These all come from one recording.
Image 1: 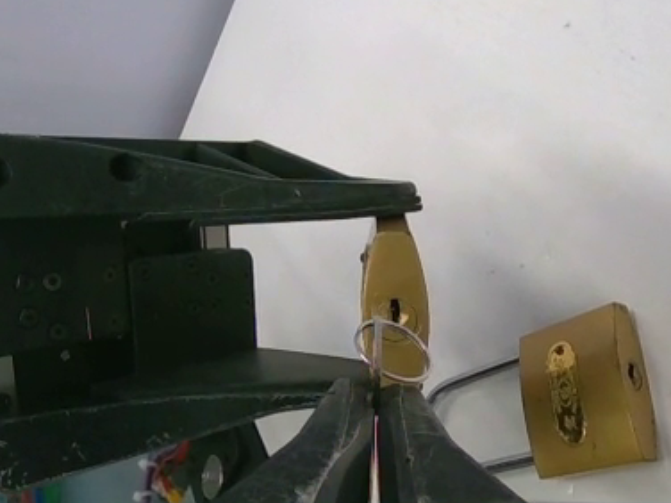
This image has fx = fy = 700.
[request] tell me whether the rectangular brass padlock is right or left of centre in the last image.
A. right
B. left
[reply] A. right
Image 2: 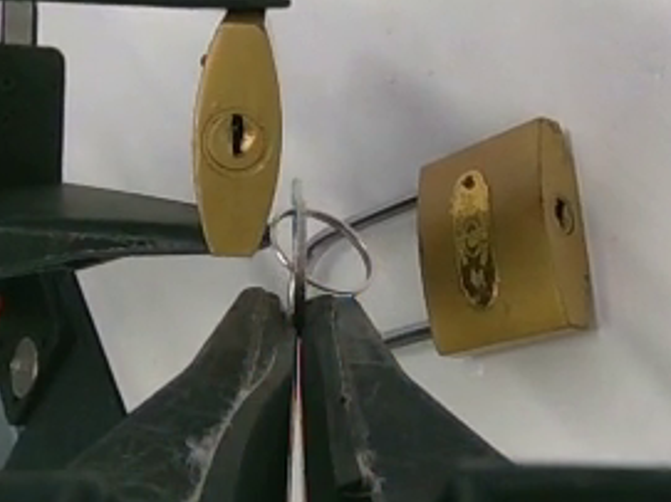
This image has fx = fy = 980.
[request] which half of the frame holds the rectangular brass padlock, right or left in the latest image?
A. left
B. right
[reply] B. right
